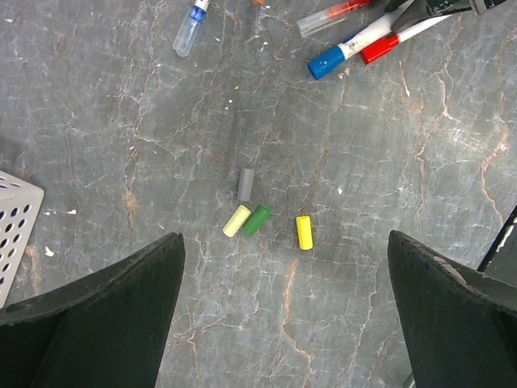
Query: How far forward is the green cap @ 261,214, measured from the fingertips along where the gripper points?
Result: 113 mm
Query: my fingertips and the yellow cap @ 304,222: how far apart?
Result: 181 mm
Query: How far laterally do the gripper fingers have to travel to be aligned with the green cap @ 261,214?
Result: 23 mm left
